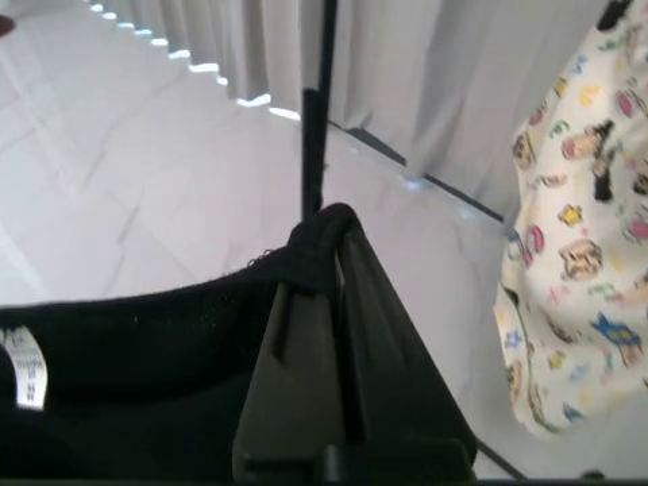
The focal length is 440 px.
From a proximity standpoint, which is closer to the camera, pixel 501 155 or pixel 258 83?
pixel 501 155

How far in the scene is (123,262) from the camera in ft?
4.50

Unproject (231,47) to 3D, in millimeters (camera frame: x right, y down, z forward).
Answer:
(-406, -848, 1866)

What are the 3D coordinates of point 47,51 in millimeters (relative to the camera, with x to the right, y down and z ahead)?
(-1547, -1071, 2303)

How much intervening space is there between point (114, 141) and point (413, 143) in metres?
1.23

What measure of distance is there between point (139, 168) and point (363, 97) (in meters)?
0.93

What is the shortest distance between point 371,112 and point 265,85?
1.839 feet

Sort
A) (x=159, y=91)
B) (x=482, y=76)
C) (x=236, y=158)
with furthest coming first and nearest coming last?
(x=159, y=91) > (x=236, y=158) > (x=482, y=76)

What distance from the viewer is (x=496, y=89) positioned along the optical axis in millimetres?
1344

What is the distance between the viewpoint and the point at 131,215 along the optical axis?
1.51 m

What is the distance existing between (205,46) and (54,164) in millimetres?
939

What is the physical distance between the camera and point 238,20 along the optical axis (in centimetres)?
175.2

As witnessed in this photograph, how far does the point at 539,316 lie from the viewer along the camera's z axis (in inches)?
22.13

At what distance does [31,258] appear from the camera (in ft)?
4.45

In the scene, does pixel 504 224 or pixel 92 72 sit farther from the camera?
pixel 92 72

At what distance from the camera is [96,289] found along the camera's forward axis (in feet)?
4.26

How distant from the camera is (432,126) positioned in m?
1.55

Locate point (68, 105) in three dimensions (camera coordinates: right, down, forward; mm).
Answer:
(-1210, -648, 1955)

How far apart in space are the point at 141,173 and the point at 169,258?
477 millimetres

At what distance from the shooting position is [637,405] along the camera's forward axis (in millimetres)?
1164

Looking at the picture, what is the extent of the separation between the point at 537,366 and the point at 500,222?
3.565 ft

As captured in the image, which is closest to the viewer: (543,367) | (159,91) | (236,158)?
(543,367)

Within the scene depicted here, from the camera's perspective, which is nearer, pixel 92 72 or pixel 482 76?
pixel 482 76
